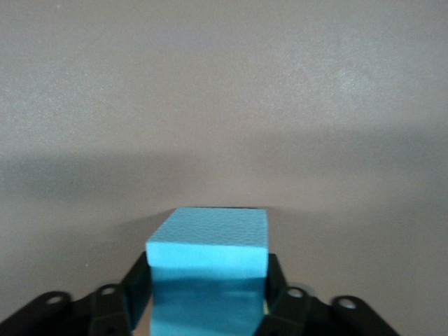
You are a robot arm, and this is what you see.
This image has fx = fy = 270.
> Camera-to-light blue block located at column 211, row 239 range? Measure in inches. Round it.
5 inches.
